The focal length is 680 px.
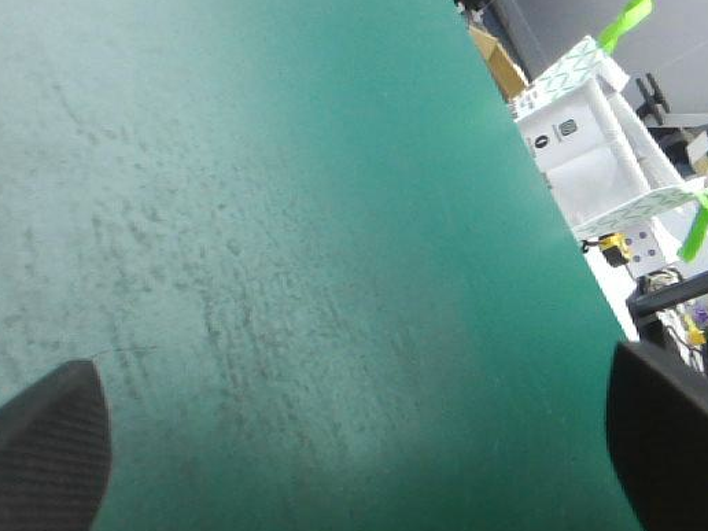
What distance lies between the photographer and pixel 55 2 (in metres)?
0.337

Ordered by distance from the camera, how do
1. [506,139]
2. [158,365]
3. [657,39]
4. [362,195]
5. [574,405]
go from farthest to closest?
1. [657,39]
2. [506,139]
3. [574,405]
4. [362,195]
5. [158,365]

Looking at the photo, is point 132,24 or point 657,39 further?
point 657,39

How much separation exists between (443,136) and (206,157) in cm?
35.6

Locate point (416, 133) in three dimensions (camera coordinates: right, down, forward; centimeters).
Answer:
(5.9, -12.4, 63.0)

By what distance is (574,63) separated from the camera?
3.692ft

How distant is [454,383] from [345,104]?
23.3 centimetres

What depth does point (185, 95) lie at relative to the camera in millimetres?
387

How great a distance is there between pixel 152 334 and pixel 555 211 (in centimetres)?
67.6

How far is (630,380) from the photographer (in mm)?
111

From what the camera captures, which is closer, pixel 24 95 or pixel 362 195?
pixel 24 95

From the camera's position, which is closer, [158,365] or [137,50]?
[158,365]

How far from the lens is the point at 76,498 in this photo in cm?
11.0

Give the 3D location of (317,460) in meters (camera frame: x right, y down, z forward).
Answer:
(-0.018, 0.097, 0.345)

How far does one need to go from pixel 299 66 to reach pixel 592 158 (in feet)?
2.121

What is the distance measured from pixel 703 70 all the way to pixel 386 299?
13.684ft

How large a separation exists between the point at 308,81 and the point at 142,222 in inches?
9.08

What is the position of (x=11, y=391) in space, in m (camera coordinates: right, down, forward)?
(-0.120, 0.044, 0.243)

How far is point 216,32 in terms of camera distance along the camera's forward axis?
0.439m

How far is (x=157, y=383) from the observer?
0.954 ft

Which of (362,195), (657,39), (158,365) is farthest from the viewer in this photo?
(657,39)

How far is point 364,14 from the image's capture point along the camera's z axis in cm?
65.6

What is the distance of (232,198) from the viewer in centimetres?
38.0
